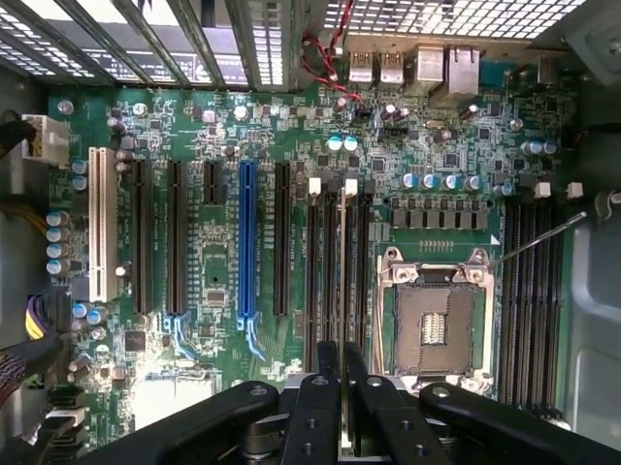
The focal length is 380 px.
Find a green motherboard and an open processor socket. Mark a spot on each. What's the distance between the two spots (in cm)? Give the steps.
Green motherboard: at (209, 281), depth ≈ 22.9 cm
Open processor socket: at (436, 325), depth ≈ 23.7 cm
Difference across the image ≈ 14.2 cm
Depth difference = 23.7 - 22.9 = 0.8 cm
Straight-line distance = √(difference across the image² + depth difference²) = √(14.2² + 0.8²) = 14.2 cm
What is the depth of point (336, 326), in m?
0.232
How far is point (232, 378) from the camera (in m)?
0.232
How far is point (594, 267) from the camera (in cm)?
23.1
